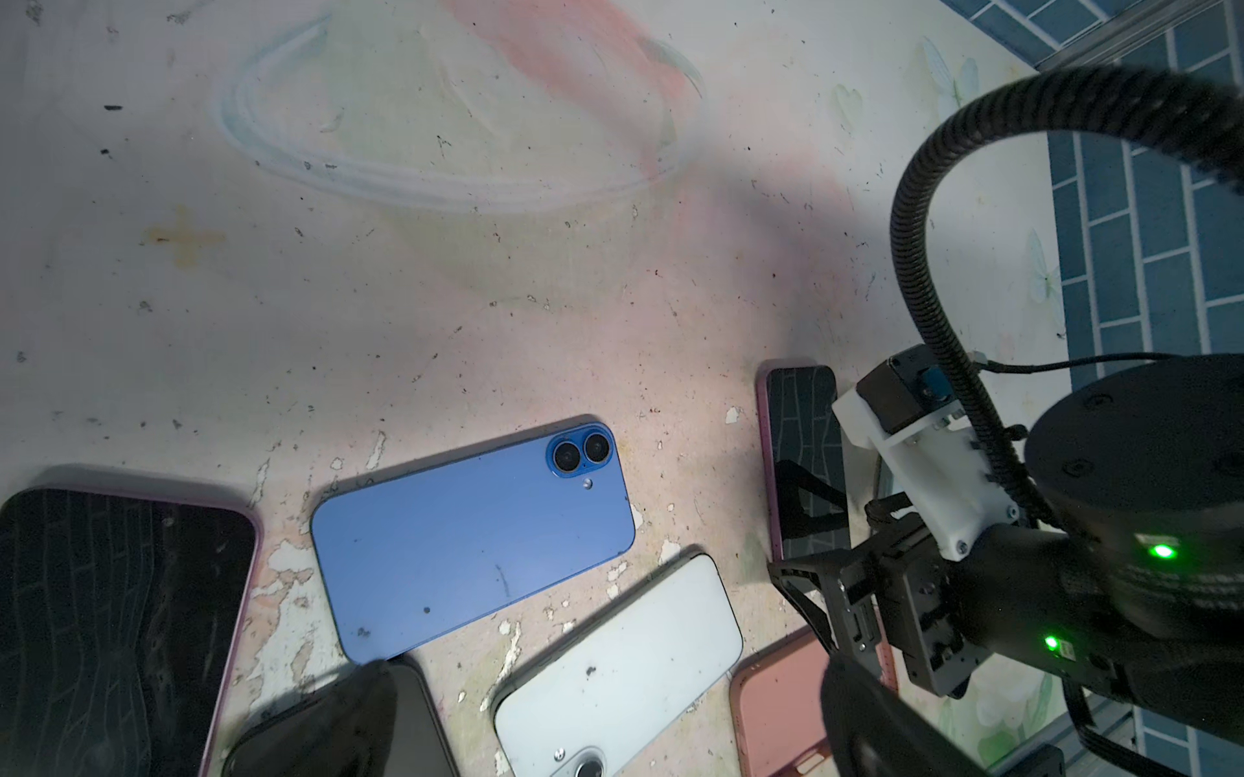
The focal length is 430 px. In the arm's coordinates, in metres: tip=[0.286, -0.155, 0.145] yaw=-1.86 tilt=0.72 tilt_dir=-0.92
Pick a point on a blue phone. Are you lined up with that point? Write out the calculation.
Blue phone: pixel (442, 543)
Spot straight below the gripper: (476, 563)
Offset right in the image ≈ -0.015 m
Offset up in the image ≈ 0.010 m
Image right, in the arm's axes = (cos(yaw), sin(yaw)) = (cos(-1.86), sin(-1.86)) = (-0.285, -0.958)
Image up, in the arm's axes = (-sin(yaw), cos(yaw)) = (0.958, -0.285)
Move = offset right × image right + offset up × image up = -0.015 × (-0.285, -0.958) + 0.010 × (0.958, -0.285) = (0.014, 0.012) m
Goal = tip + move = (0.286, -0.155) + (0.014, 0.012) = (0.300, -0.143) m
Distance to move = √(0.014² + 0.012²) = 0.018 m
Lined up (within 0.02 m)? 0.018 < 0.02, so yes
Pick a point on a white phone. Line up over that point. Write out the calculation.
White phone: pixel (593, 702)
Spot straight below the gripper: (476, 563)
Offset right in the image ≈ 0.062 m
Offset up in the image ≈ -0.073 m
Image right, in the arm's axes = (cos(yaw), sin(yaw)) = (cos(-1.86), sin(-1.86)) = (-0.285, -0.958)
Image up, in the arm's axes = (-sin(yaw), cos(yaw)) = (0.958, -0.285)
Move = offset right × image right + offset up × image up = 0.062 × (-0.285, -0.958) + (-0.073) × (0.958, -0.285) = (-0.088, -0.039) m
Goal = tip + move = (0.286, -0.155) + (-0.088, -0.039) = (0.198, -0.194) m
Distance to move = √((-0.088)² + (-0.039)²) = 0.096 m
Lined up before moving (within 0.02 m)? 0.096 ≥ 0.02, so no
